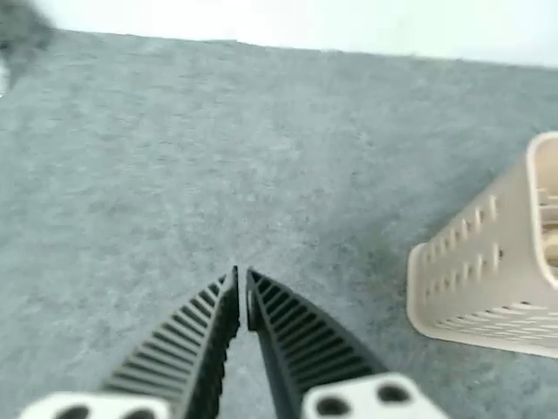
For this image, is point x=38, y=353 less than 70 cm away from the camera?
yep

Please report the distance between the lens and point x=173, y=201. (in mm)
About 333 mm from the camera.

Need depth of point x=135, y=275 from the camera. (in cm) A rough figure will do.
It's about 31 cm away.

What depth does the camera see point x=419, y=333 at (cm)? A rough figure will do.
Estimated at 29 cm.

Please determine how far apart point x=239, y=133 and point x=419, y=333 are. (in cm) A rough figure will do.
22 cm or so.

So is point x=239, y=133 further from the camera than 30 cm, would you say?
yep

